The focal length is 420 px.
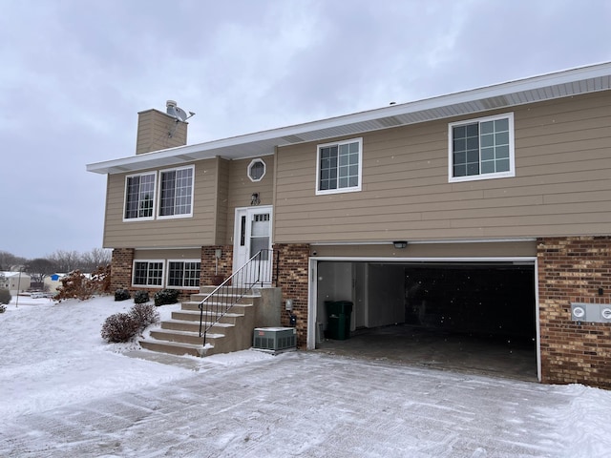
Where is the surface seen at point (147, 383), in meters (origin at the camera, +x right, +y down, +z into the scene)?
(-2.50, 2.44, 6.71)

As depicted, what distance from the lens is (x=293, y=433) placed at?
4707mm

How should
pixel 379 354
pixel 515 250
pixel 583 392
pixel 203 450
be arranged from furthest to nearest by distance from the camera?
pixel 379 354
pixel 515 250
pixel 583 392
pixel 203 450

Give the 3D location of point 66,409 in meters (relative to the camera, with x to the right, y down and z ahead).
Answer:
(-3.08, 2.33, 5.46)

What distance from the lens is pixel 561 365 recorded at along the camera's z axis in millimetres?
7258

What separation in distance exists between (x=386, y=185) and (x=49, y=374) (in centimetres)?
717

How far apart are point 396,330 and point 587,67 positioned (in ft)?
34.6

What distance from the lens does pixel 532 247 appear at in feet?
25.4

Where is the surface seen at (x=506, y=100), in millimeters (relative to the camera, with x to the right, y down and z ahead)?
(3664, -2341, 7730)

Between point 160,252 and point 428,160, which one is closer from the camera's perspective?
point 428,160

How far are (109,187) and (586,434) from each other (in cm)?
1445

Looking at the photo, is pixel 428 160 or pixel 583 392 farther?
pixel 428 160

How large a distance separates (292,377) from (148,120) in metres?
11.2

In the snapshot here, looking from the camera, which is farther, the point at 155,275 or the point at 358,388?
the point at 155,275

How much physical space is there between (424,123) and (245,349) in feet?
20.4

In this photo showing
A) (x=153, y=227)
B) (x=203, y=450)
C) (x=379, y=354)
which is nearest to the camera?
(x=203, y=450)

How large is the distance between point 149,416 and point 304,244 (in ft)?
19.5

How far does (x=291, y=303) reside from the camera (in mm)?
10492

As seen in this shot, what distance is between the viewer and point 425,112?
8.45 m

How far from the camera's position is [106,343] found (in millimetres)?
9633

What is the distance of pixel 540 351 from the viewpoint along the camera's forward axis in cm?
746

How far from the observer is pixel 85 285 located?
14.2m

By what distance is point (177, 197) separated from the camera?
42.8ft
